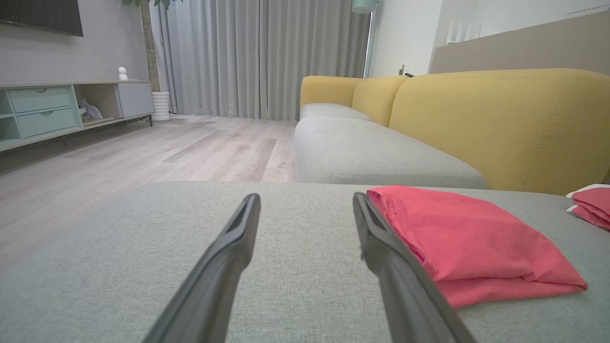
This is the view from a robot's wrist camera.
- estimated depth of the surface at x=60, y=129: 61.0 in
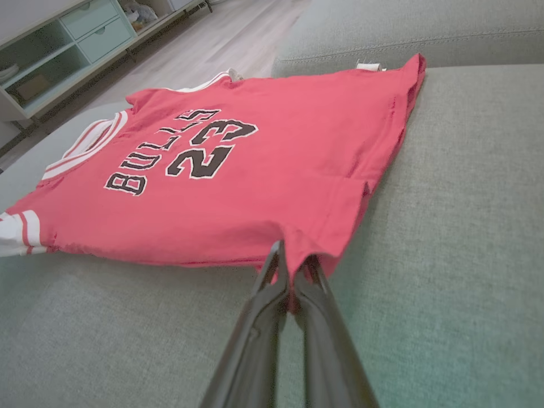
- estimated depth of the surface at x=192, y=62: 74.3 in
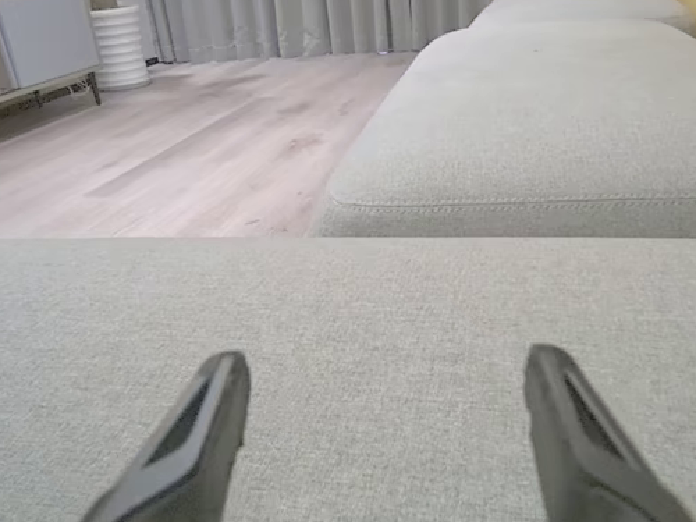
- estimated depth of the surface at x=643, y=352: 11.2 in
